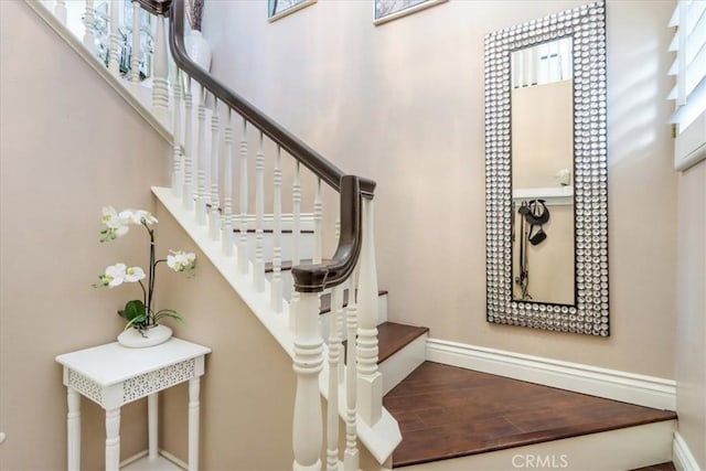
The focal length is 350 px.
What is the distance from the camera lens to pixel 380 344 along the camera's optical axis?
1.86 meters

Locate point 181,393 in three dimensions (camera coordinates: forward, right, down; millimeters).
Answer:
(1796, -870, 800)

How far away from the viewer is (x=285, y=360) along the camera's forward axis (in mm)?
1444

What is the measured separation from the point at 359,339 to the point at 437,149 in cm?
140

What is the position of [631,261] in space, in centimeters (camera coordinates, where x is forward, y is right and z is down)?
(173, 136, 13)

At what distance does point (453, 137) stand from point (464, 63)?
442 millimetres

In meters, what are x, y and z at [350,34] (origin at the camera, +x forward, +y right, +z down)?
(2.55, -0.02, -1.45)

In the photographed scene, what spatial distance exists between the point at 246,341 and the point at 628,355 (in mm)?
1825

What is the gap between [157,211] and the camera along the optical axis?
1.92 meters

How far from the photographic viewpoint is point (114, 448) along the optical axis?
4.49ft

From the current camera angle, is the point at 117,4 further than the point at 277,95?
No

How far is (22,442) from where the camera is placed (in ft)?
4.90

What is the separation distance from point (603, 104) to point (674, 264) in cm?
83

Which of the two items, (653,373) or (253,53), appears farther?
(253,53)

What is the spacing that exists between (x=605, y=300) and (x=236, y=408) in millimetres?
1834

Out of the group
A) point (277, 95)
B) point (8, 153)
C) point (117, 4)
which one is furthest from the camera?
point (277, 95)

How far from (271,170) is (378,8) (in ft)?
4.59

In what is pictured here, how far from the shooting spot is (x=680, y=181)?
5.28 feet

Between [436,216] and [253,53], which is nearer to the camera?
[436,216]

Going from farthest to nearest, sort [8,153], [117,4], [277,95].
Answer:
[277,95] > [117,4] > [8,153]

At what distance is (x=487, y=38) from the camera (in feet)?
6.72

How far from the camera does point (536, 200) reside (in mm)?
1908

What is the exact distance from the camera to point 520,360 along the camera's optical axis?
6.42 ft
